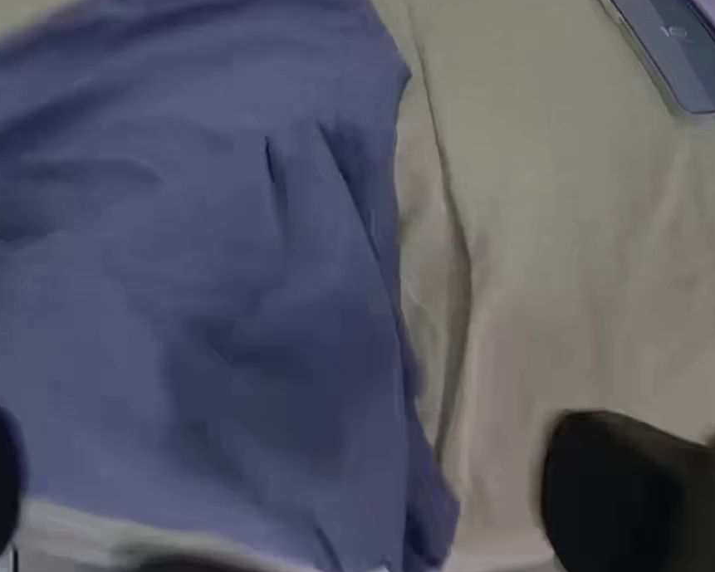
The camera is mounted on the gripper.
> How far away does point column 583, row 283 sit from the point where this was shot? Round it. Say it as you would aloud.
Eight inches
> Can you measure point column 637, row 302 to point column 406, row 7? Round it. Say it as you would aloud.
Ten inches
> what is distance of point column 610, row 158 to the camera
Round it. Say it as you would aloud.
Nine inches
> Seen from the camera, which is farther off, point column 447, row 186 or point column 520, row 558?
Point column 447, row 186
> I want to know how far point column 447, row 186 is from point column 660, row 149. Round it. Say it as you would aloud.
Five inches
> Which one is closer up, point column 637, row 302 or point column 406, row 7?
Point column 637, row 302
> Checking: how far is point column 660, row 149 from my camera right now? Round it. Say it as you would aloud.
Nine inches
> Find the real distance, not the image one, between point column 520, row 558 and point column 583, row 283. Round it. Say it as you would aloud.
Five inches
